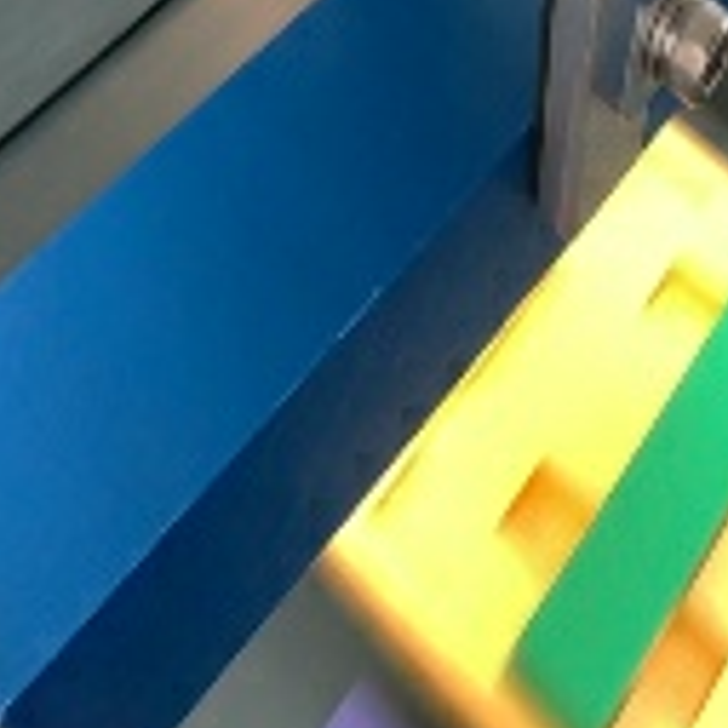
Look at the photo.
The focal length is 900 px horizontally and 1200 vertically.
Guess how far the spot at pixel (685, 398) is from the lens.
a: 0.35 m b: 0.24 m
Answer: a
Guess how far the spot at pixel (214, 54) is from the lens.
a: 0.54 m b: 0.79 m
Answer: a
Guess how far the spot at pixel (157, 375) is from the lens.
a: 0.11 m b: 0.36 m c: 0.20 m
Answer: a
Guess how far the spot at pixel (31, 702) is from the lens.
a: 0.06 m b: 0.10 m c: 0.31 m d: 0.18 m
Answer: b
